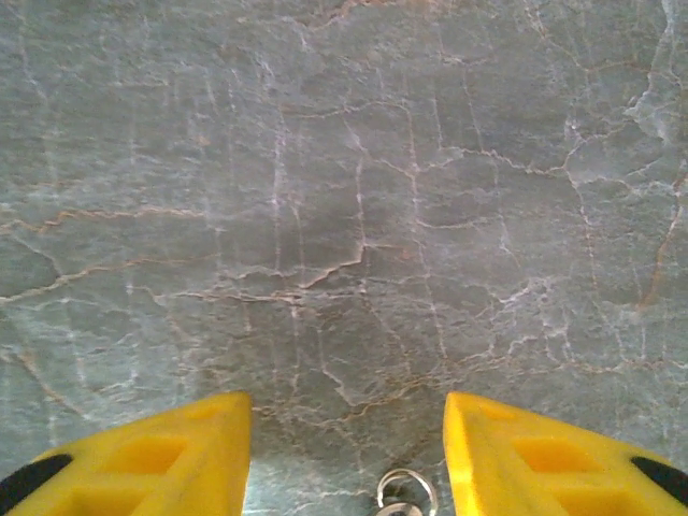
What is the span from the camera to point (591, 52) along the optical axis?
0.365ft

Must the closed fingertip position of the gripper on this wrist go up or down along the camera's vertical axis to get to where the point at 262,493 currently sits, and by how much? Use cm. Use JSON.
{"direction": "down", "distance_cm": 2.7}

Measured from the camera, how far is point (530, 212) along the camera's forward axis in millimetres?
111

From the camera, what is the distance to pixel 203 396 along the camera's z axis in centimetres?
10.8

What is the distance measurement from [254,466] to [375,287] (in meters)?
0.056

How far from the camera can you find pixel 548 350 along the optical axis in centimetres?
11.1

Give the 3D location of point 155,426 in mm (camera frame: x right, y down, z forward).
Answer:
(-35, 31, 75)

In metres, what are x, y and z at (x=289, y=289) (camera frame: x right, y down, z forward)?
(-0.015, 0.009, 0.108)

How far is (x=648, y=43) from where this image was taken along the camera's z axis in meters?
0.112

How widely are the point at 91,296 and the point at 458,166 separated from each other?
0.100 m

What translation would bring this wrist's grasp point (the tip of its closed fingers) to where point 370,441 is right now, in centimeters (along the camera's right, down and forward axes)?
(0.5, 1.4, 1.6)

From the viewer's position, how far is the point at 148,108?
107 mm

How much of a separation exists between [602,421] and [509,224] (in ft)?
0.194

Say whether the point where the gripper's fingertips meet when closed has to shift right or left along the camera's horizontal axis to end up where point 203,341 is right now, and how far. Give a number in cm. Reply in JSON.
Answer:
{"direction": "left", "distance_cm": 3.8}

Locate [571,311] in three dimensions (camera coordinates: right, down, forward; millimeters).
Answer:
(60, 15, 111)

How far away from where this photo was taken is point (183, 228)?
0.107 meters

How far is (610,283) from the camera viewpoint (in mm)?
112

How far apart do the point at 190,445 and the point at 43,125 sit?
0.090 metres

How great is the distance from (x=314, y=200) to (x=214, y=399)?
5.3 cm

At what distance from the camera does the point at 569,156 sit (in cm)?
11.1

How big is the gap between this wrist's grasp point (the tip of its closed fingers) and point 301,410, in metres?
0.021

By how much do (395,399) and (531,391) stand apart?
3.7cm
